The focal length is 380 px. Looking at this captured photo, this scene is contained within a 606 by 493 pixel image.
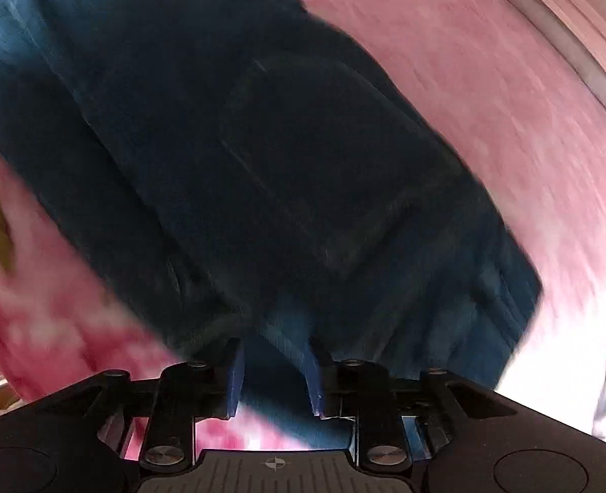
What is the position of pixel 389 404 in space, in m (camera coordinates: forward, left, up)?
(0.075, -0.019, -0.034)

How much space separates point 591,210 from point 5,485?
2.055 ft

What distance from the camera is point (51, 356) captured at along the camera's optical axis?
0.170m

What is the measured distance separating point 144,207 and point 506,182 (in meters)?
0.354

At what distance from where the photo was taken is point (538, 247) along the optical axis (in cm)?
34.9

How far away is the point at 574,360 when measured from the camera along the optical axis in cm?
32.2

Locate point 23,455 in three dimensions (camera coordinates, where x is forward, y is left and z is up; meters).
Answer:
(0.044, 0.048, -0.036)

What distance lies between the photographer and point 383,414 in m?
0.071

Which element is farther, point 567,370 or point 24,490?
point 567,370

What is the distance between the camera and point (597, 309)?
0.369 metres

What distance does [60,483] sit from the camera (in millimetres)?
41

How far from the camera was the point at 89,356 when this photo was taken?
0.176 m

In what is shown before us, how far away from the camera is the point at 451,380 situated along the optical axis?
0.084 meters

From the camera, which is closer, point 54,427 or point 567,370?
point 54,427

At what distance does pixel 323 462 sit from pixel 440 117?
0.374m

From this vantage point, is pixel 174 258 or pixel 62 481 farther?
pixel 174 258

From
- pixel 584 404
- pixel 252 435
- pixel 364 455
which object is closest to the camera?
pixel 364 455

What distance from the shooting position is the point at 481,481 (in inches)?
1.86

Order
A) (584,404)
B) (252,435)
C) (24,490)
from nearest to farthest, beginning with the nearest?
(24,490) < (252,435) < (584,404)

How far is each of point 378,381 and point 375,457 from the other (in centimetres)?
3.1

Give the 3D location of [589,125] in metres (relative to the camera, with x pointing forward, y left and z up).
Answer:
(0.536, -0.549, 0.232)

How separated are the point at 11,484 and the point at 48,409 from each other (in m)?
0.027

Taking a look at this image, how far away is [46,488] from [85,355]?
0.526 feet
